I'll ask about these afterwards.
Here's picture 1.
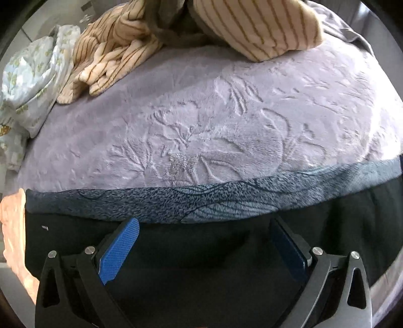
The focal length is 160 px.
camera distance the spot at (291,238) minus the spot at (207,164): -6.3 centimeters
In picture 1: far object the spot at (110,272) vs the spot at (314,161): the spot at (314,161)
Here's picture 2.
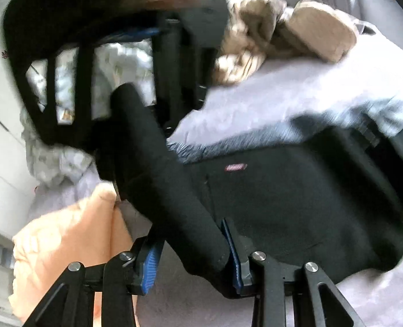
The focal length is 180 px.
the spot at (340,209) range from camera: 14.8 centimeters
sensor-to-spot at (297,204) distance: 16.9 centimeters
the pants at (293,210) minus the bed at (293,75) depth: -17.4 centimeters
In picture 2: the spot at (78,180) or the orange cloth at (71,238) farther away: the spot at (78,180)
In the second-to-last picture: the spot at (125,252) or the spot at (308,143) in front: the spot at (125,252)
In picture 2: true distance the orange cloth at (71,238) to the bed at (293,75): 59.0 centimeters
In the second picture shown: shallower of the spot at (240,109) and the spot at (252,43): the spot at (240,109)
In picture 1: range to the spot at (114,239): 8.0 centimeters
